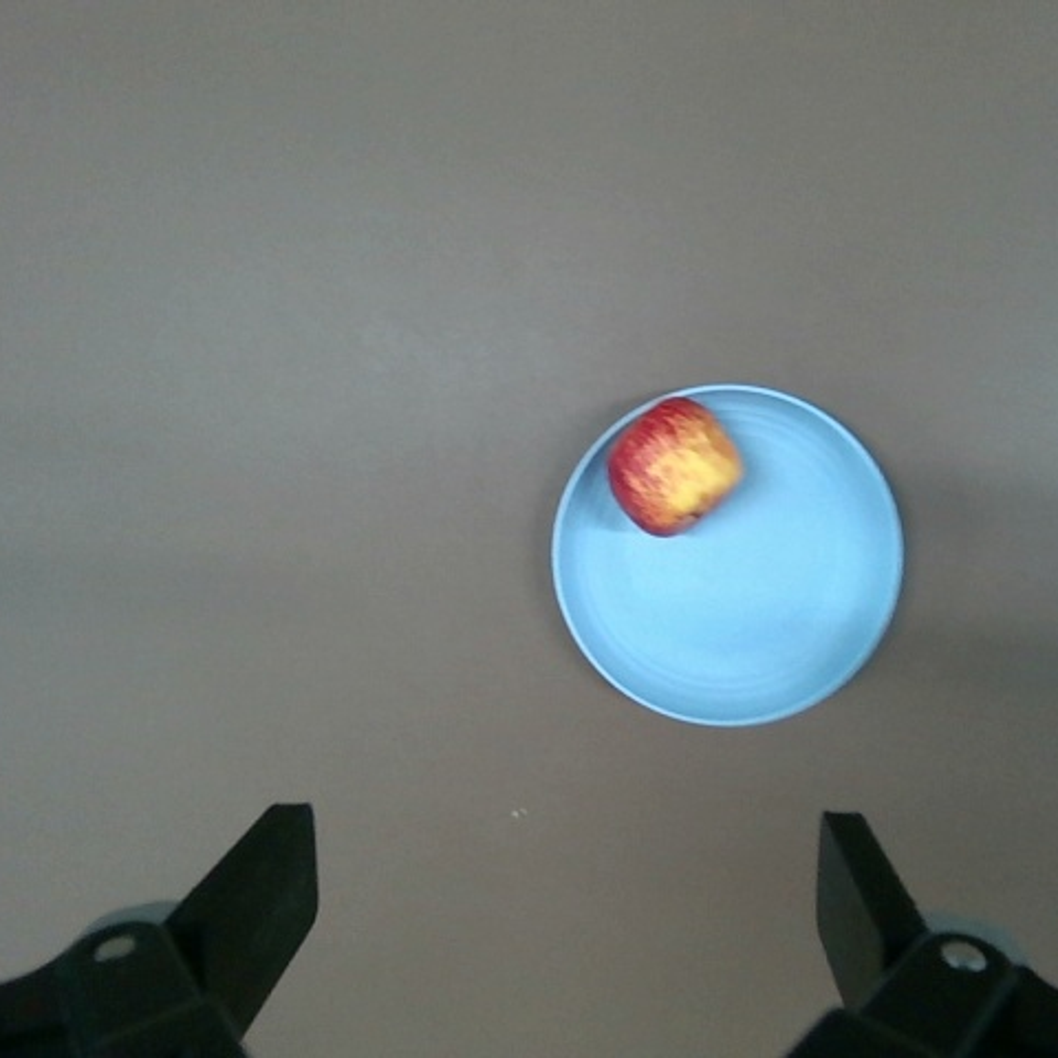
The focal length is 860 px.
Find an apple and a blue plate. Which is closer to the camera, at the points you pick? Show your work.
Apple: pixel (675, 463), depth ≈ 44.4 cm
Blue plate: pixel (730, 622), depth ≈ 52.0 cm
Compare the depths: 44.4 < 52.0
Answer: apple
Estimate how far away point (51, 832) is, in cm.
58.7
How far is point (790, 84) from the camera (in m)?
0.483
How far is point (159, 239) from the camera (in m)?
0.528
